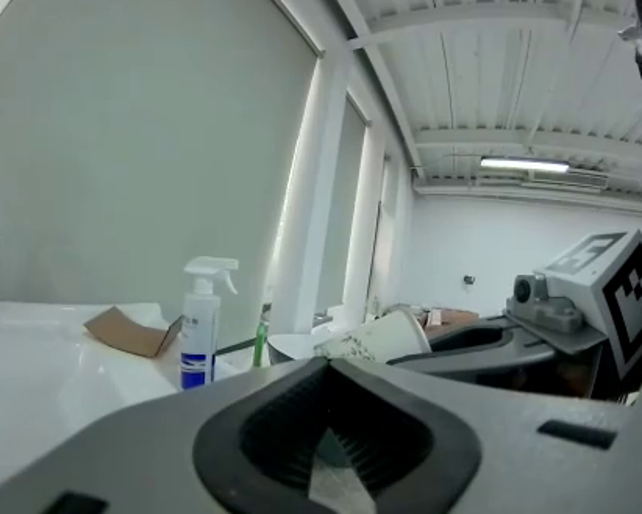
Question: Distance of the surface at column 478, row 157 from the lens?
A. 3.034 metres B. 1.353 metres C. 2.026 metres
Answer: A. 3.034 metres

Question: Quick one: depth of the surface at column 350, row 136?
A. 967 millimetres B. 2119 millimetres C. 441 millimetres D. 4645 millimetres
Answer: B. 2119 millimetres

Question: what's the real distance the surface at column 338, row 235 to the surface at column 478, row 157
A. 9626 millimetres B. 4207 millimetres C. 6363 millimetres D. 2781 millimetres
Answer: D. 2781 millimetres

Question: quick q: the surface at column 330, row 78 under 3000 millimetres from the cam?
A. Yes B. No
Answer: A. Yes

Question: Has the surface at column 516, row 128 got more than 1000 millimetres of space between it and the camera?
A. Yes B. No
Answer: A. Yes

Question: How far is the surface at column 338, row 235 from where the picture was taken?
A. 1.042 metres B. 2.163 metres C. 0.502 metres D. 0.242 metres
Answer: B. 2.163 metres

